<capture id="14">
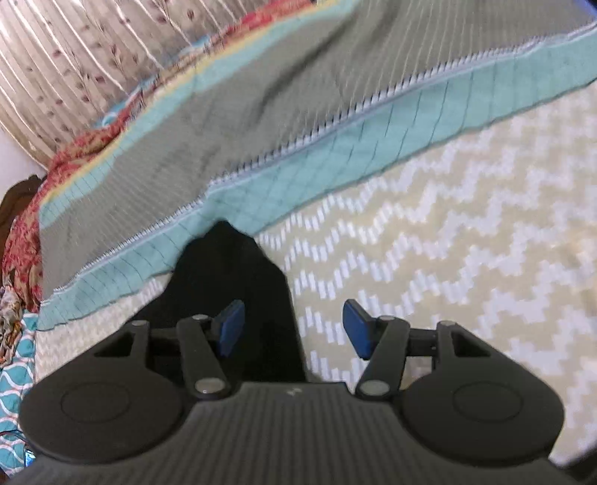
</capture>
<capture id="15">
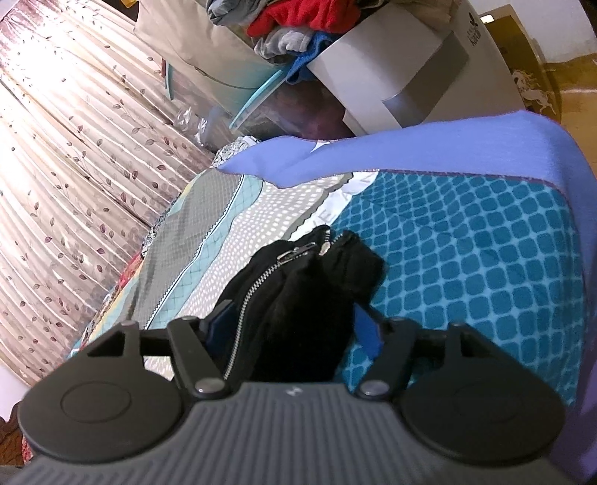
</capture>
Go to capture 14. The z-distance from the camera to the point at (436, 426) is 0.04 m.
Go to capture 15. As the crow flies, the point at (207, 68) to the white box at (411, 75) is 0.43 m.
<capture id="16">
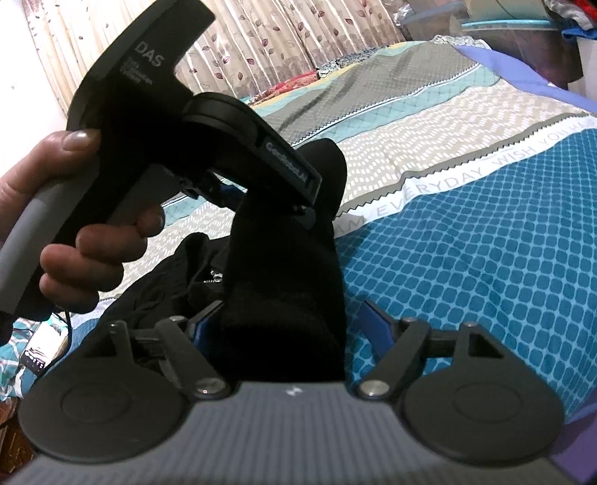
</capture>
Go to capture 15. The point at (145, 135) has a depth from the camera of 1.17 m.
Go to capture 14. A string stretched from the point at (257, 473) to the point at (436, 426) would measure 0.03 m.
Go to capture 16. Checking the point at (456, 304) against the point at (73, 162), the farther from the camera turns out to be the point at (456, 304).
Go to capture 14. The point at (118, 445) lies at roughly 0.03 m from the camera.
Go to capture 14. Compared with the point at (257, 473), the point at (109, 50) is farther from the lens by 0.62 m.
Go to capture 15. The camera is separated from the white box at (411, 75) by 0.27 m.
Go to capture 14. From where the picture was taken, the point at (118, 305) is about 0.20 m away.
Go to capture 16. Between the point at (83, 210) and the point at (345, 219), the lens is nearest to the point at (83, 210).
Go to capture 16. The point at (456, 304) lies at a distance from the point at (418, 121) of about 0.40 m.
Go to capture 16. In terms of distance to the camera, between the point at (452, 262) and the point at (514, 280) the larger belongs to the point at (452, 262).
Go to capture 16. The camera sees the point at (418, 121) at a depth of 0.44 m.
